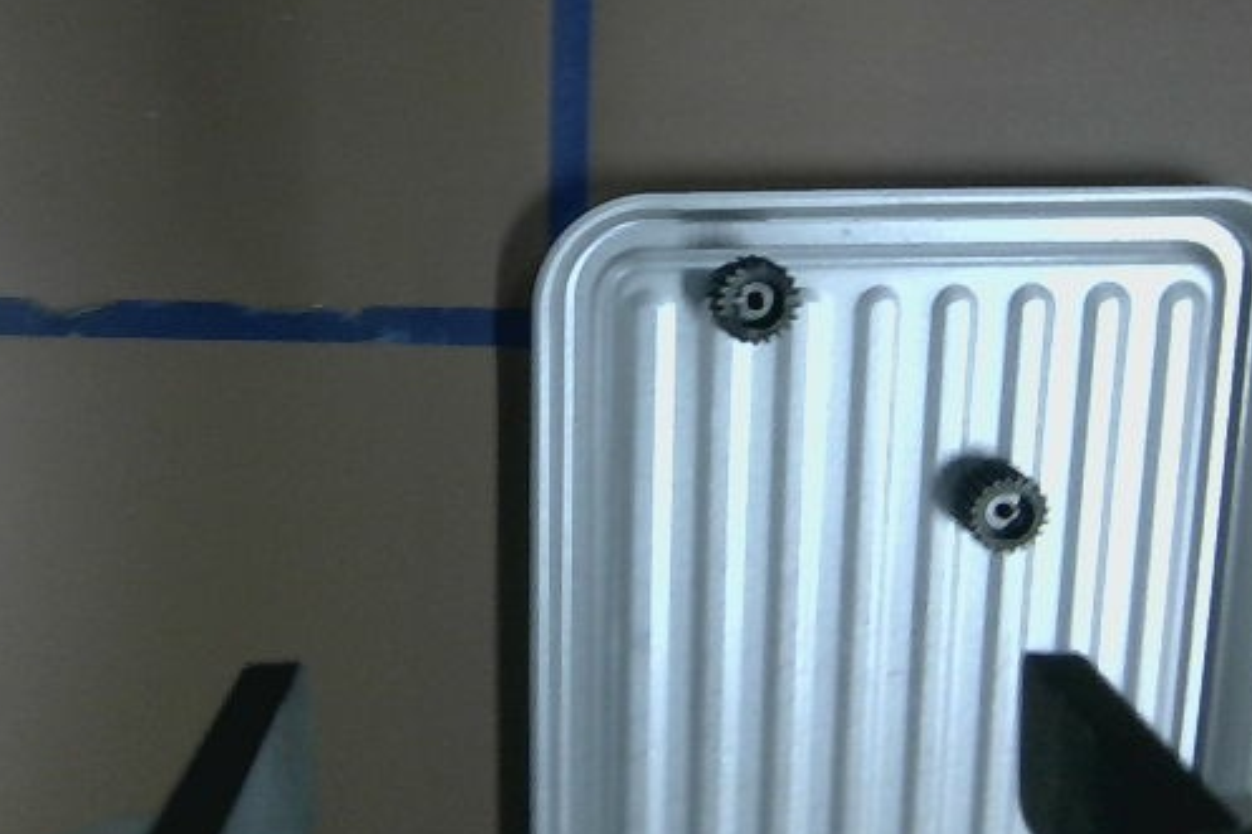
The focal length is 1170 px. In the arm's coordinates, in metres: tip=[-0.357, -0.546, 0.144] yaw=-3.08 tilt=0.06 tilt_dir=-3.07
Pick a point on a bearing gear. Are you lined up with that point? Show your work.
Bearing gear: pixel (751, 298)
Going straight down, the gripper lands at: (589, 434)
Offset right in the image ≈ 0.040 m
Offset up in the image ≈ 0.036 m
Image right, in the arm's axes = (cos(yaw), sin(yaw)) = (cos(-3.08), sin(-3.08)) = (-0.998, -0.062)
Image up, in the arm's axes = (-sin(yaw), cos(yaw)) = (0.062, -0.998)
Move = offset right * image right + offset up * image up = 0.040 * (-0.998, -0.062) + 0.036 * (0.062, -0.998) = (-0.038, -0.038) m
New position = tip + move = (-0.357, -0.546) + (-0.038, -0.038) = (-0.395, -0.584) m
Length of the move = sqrt((-0.038)^2 + (-0.038)^2) = 0.054 m
Lined up (within 0.02 m)? 0.054 >= 0.02, so no
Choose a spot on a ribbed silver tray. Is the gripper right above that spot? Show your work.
Ribbed silver tray: pixel (779, 646)
Going straight down, the gripper lands at: (589, 434)
Offset right in the image ≈ 0.050 m
Offset up in the image ≈ -0.061 m
Image right, in the arm's axes = (cos(yaw), sin(yaw)) = (cos(-3.08), sin(-3.08)) = (-0.998, -0.062)
Image up, in the arm's axes = (-sin(yaw), cos(yaw)) = (0.062, -0.998)
Move = offset right * image right + offset up * image up = 0.050 * (-0.998, -0.062) + (-0.061) * (0.062, -0.998) = (-0.054, 0.058) m
New position = tip + move = (-0.357, -0.546) + (-0.054, 0.058) = (-0.411, -0.488) m
Length of the move = sqrt((-0.054)^2 + 0.058^2) = 0.079 m
Lined up (within 0.02 m)? 0.079 >= 0.02, so no
